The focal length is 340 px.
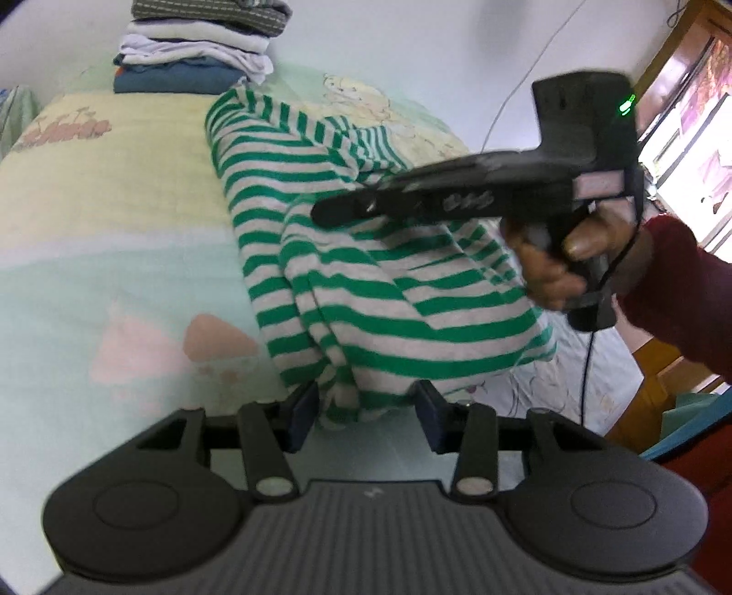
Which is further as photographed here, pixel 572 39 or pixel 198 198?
pixel 572 39

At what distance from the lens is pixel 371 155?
328mm

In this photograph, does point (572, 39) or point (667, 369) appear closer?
point (572, 39)

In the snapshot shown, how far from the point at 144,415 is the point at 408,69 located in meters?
0.85

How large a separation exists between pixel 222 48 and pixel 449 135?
1.617 feet

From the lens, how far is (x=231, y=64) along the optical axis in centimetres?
36.1

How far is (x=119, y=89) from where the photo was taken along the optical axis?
0.29 m

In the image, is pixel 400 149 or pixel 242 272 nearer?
pixel 242 272

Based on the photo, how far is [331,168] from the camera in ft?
0.88

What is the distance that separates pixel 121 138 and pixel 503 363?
0.40 m

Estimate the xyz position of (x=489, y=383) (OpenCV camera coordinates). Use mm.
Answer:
(89, 64, 257)

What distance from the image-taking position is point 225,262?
0.22 m

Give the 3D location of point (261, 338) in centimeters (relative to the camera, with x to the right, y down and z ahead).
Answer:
(-7.0, 2.1, 19.8)

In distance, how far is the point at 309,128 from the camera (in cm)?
29.0

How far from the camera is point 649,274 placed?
7.62 inches

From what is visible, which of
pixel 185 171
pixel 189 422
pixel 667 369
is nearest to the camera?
pixel 189 422

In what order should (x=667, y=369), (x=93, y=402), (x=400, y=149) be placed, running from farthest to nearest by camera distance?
1. (x=667, y=369)
2. (x=400, y=149)
3. (x=93, y=402)

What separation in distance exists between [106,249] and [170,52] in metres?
0.33

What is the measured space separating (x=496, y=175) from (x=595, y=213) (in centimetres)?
8.2

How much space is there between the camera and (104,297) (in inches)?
6.39

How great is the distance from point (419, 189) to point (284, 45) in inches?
25.49

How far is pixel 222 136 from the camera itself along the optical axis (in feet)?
0.82

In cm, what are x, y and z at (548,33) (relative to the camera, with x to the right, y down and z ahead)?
(49.8, -78.0, 66.5)
